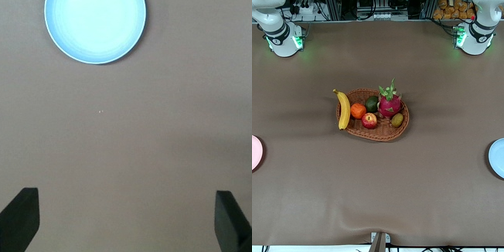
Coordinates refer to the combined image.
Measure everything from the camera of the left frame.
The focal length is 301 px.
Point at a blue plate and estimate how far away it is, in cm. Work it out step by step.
Position in the image: (95, 11)
Edges: (44, 11), (146, 11)
Size in the image = 146 − 44 = 102 px
True size ≈ 19.9 cm
Depth = focal length × true size / size in the image = 301 × 19.9 / 102 = 58.7 cm
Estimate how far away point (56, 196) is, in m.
0.669
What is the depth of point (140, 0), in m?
0.578
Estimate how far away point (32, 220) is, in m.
0.144
